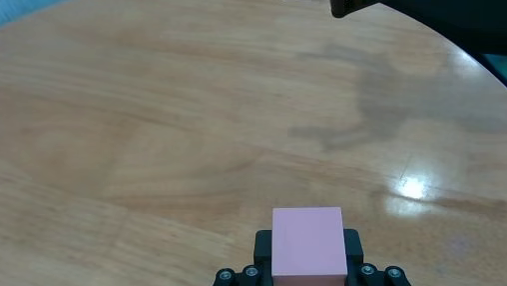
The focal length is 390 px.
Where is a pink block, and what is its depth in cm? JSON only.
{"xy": [308, 243], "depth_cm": 15.8}
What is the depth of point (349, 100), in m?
0.333
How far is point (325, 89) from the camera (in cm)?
34.1
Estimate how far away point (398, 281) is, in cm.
13.6
